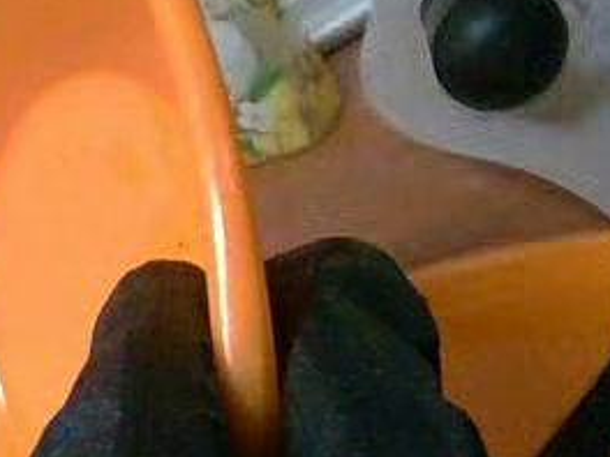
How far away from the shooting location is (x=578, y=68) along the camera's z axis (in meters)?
0.335

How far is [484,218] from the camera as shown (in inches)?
13.29

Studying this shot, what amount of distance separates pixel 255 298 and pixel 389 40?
1.242 feet

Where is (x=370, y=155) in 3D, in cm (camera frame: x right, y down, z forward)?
(2.7, -3.2, 41.5)

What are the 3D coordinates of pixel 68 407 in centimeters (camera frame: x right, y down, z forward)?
(-1.8, 1.4, 7.0)

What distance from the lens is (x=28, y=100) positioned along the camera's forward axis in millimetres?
184

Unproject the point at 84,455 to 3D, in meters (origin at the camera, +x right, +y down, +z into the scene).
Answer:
(-0.015, 0.016, 0.064)

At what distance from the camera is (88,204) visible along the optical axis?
17.4 cm

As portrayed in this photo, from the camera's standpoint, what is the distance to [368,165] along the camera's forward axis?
0.409 m

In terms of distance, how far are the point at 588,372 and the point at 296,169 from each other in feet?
0.677

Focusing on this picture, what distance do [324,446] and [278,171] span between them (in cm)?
38.3

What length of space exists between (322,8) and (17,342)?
1.148 ft

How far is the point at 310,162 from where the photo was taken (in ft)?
1.435

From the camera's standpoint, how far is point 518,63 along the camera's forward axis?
326mm

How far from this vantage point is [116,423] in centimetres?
6.5

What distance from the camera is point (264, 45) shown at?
1.397 ft

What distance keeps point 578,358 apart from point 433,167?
0.133m
